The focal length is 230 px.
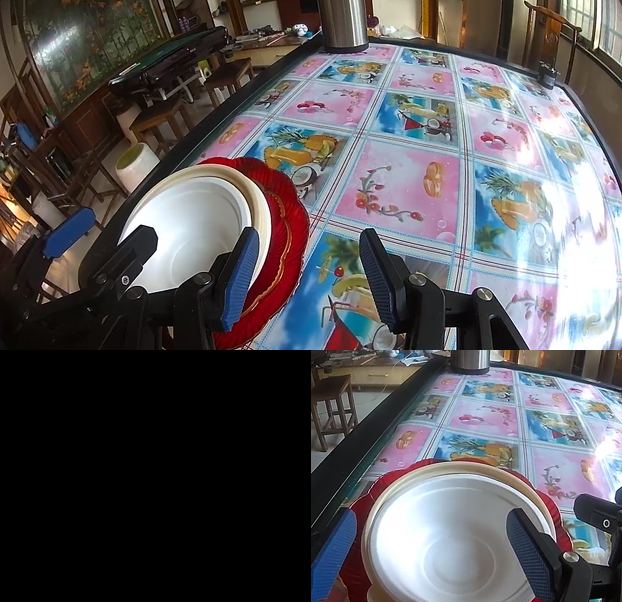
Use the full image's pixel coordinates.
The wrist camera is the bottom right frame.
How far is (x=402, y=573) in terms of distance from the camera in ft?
0.494

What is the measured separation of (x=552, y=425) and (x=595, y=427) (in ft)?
0.389

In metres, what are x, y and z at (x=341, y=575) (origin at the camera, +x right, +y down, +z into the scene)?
(-0.092, 0.081, 0.145)

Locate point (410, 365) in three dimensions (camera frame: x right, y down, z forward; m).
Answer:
(-0.530, -1.091, 2.029)

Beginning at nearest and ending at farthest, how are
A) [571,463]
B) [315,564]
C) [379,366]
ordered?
1. [315,564]
2. [571,463]
3. [379,366]

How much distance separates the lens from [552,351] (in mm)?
2050

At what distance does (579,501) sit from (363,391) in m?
2.595

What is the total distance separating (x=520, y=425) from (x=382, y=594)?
0.381 m

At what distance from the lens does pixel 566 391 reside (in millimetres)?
600

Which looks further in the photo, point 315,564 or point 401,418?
point 401,418

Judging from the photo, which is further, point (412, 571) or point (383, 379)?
point (383, 379)

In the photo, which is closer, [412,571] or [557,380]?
[412,571]

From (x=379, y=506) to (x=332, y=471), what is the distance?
0.575ft

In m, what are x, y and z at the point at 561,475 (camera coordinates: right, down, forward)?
(0.145, 0.002, 0.326)

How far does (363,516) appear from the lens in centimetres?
18.8

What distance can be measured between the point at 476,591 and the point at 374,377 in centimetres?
248.4

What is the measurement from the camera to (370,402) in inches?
78.91

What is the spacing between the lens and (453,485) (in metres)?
0.204

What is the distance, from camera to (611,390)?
0.684m

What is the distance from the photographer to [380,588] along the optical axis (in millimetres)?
126

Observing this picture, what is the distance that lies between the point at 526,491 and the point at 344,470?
0.247 m

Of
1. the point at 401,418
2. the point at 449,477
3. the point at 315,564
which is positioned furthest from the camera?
the point at 401,418

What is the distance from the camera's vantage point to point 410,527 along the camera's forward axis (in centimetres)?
18.4
